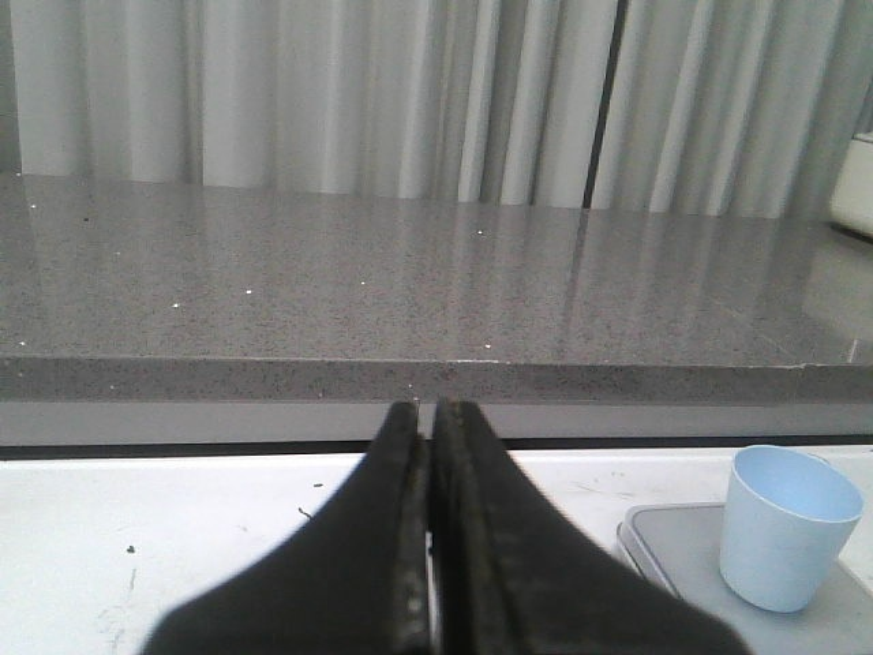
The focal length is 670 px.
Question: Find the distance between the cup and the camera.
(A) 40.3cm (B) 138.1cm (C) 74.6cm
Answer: A

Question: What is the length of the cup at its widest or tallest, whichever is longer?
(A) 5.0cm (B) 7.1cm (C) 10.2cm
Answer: C

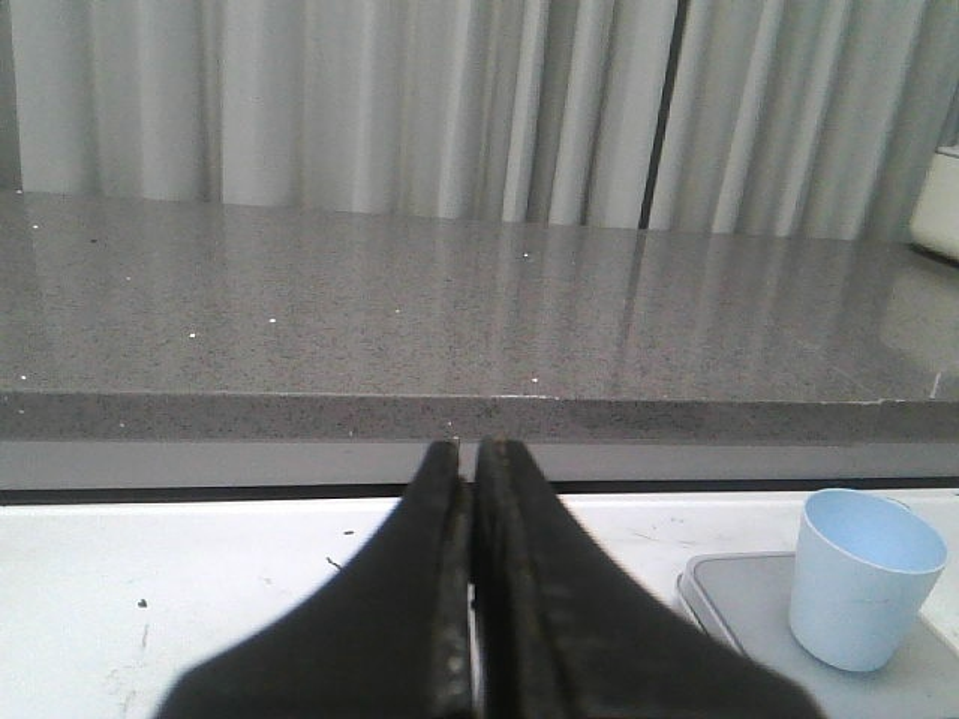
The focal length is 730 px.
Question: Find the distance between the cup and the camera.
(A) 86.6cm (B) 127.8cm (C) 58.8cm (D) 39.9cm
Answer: D

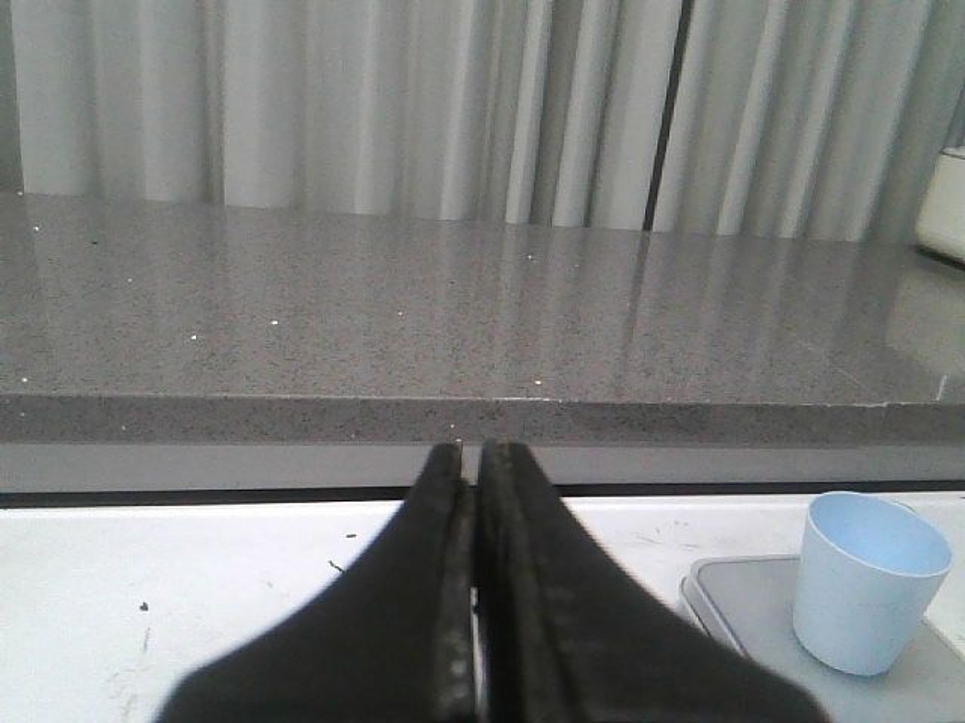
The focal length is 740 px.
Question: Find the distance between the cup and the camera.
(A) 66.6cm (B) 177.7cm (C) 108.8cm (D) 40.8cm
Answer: D

